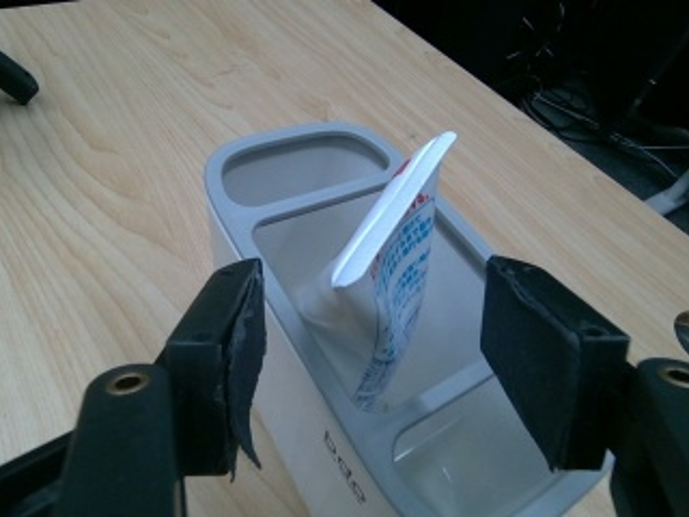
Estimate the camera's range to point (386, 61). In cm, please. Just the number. 45.9
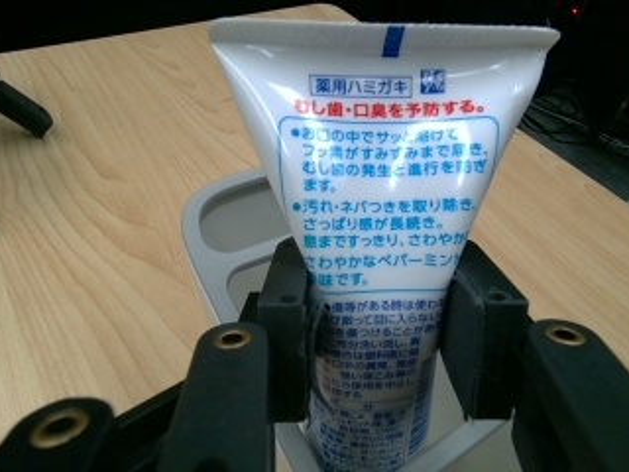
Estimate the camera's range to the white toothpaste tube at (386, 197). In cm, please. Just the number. 7.9
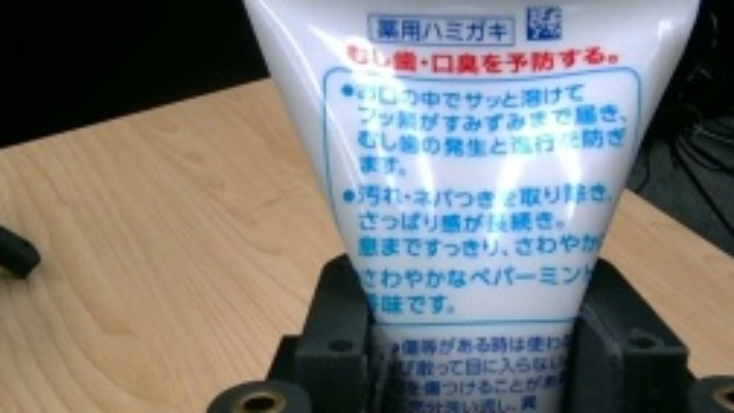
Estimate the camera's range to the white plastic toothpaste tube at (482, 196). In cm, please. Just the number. 7.9
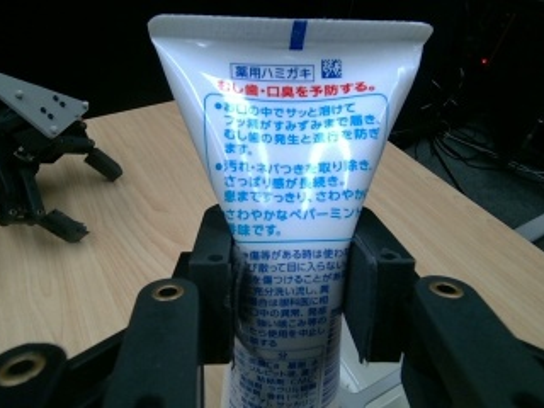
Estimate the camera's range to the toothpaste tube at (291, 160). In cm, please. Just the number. 8.0
